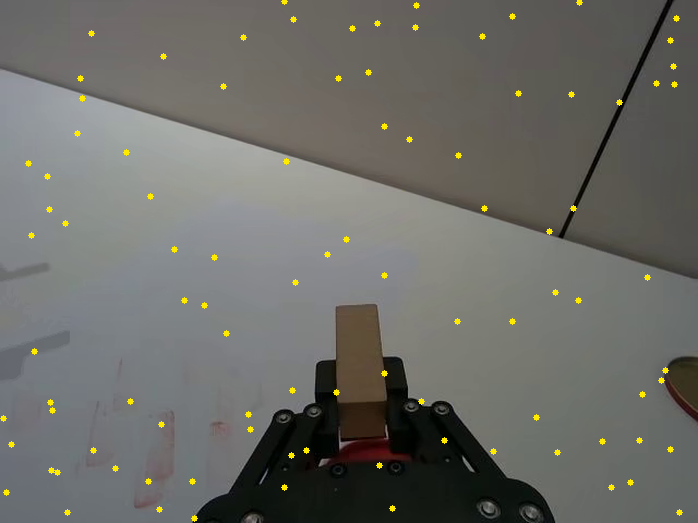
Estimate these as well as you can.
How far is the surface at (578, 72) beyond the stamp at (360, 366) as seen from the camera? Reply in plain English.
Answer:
The gap is 23.7 cm.
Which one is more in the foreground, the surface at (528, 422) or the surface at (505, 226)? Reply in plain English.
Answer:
The closer one is the surface at (528, 422).
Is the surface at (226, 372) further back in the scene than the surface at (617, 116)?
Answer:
no
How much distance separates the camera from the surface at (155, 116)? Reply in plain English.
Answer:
Depth: 56.0 cm.
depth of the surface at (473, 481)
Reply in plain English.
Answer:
Estimated at 10.4 cm.
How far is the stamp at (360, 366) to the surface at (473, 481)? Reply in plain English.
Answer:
I get 6.3 cm.
